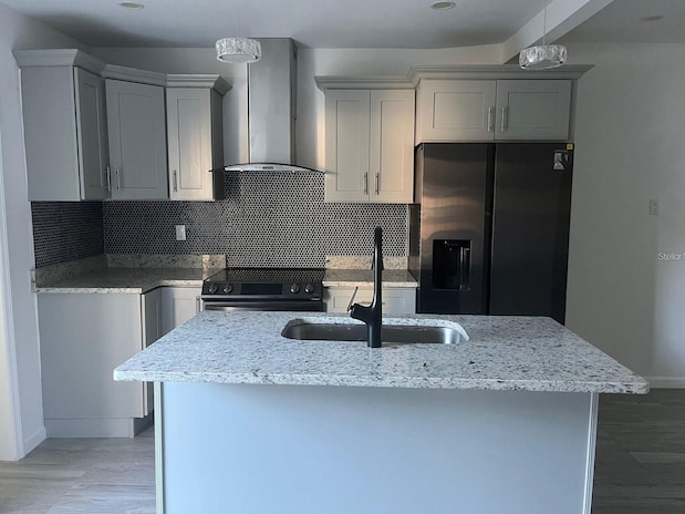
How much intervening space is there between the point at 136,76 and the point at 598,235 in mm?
3501

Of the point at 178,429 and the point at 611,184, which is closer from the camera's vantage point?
the point at 178,429

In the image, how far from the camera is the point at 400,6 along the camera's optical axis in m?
2.76

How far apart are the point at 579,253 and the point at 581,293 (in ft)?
1.01

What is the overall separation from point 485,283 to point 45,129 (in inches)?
112

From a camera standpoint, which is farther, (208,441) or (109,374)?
(109,374)

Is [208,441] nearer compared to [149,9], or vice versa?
[208,441]

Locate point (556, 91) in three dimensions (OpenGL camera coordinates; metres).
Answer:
(1.34, 1.04, -3.03)

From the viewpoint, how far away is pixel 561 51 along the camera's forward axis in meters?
2.01

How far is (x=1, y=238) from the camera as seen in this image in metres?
2.68

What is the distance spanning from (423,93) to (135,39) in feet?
6.83

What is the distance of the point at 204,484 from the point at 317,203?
7.86ft

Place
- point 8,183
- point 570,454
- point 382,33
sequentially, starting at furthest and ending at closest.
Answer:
point 382,33 > point 8,183 > point 570,454

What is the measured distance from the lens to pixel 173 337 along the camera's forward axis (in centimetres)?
183

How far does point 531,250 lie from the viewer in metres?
3.06

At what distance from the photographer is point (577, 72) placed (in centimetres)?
298

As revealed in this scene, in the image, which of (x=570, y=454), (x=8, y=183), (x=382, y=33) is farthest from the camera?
(x=382, y=33)

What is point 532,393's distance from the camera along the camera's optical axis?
161 cm

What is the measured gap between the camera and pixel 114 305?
2975mm

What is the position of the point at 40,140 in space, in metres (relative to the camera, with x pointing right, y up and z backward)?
(-1.80, 0.70, -2.90)

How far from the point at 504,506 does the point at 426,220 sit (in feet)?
5.86

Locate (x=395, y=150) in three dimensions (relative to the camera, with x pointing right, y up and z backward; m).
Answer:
(0.37, 0.75, -3.41)

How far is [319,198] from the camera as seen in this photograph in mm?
3752
